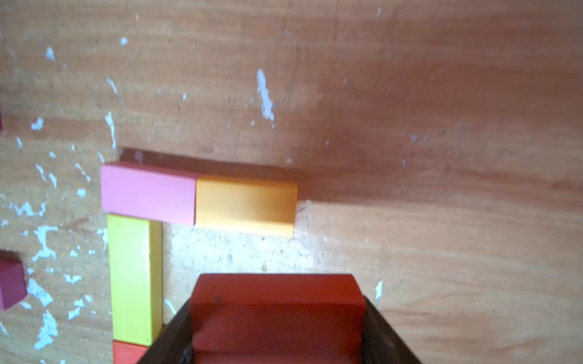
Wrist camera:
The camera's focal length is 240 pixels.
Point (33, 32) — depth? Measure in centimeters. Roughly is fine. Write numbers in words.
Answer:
fourteen centimetres
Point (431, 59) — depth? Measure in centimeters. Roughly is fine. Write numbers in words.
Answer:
fourteen centimetres
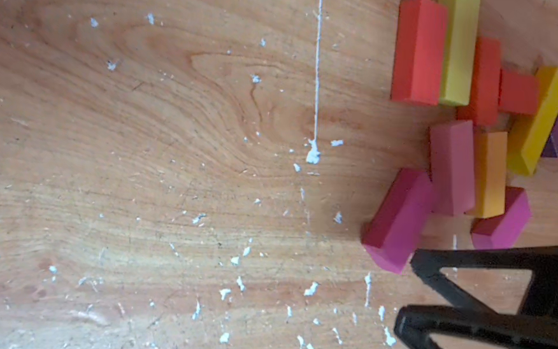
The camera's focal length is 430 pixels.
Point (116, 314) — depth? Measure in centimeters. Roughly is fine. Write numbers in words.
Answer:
eighteen centimetres
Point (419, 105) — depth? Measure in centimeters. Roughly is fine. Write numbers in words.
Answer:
thirty-two centimetres
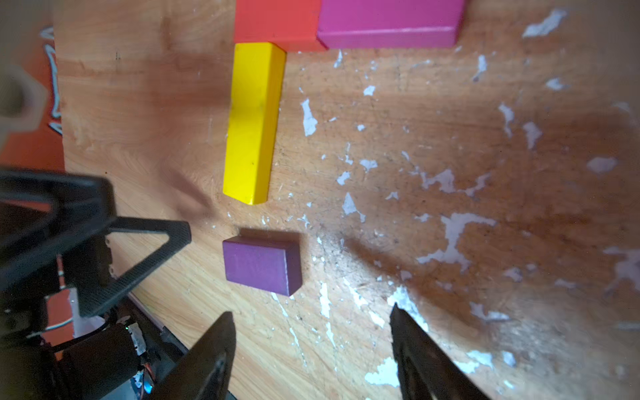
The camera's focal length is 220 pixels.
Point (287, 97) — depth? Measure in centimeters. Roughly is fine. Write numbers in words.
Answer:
fourteen centimetres
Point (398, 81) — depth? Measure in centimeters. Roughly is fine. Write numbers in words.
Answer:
eleven centimetres
